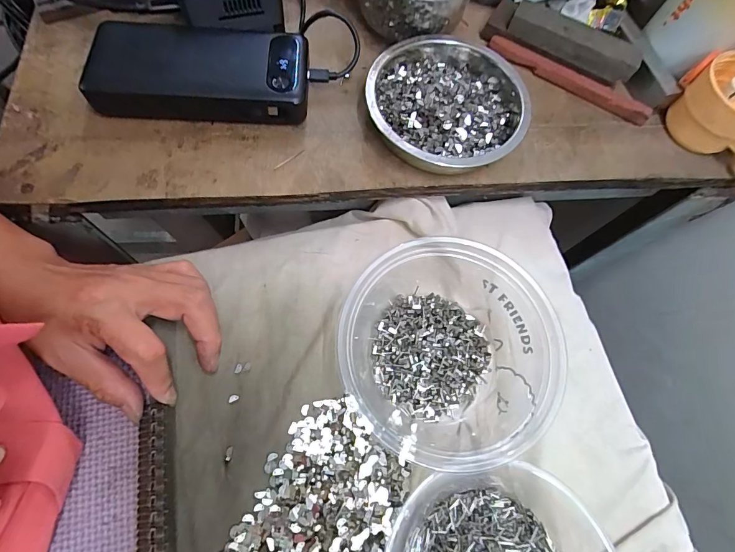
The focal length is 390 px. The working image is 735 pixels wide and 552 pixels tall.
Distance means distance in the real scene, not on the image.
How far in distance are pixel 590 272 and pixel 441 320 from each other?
36.8cm

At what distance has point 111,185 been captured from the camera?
0.28 metres

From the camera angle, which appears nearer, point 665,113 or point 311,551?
point 311,551

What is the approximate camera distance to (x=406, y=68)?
31.7 centimetres

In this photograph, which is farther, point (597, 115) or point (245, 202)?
point (597, 115)

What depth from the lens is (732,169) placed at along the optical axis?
32.6cm

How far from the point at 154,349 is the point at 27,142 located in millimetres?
196

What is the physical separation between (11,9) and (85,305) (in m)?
0.32

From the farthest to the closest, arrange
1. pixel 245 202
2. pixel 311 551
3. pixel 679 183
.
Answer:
pixel 679 183 > pixel 245 202 > pixel 311 551

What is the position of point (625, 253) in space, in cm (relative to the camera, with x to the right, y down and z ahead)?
(31.4, -2.7, 47.3)

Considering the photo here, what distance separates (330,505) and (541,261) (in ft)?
0.78

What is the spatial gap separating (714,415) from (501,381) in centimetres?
30.7

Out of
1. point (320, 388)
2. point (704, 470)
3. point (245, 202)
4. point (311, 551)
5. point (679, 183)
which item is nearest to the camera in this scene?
point (311, 551)

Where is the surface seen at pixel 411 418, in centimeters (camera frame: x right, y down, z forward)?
(3.0, 9.7, 26.5)

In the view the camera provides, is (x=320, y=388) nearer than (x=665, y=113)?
Yes

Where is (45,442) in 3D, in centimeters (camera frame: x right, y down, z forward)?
(-17.3, 9.0, 21.0)

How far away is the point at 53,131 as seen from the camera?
0.28 meters

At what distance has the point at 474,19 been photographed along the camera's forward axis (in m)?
0.36

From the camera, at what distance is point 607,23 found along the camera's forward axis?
1.117ft

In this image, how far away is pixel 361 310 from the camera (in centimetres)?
28.6

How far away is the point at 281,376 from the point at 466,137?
0.706 feet

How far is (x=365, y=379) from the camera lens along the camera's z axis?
27.0 cm

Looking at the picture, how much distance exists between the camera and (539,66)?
0.34m
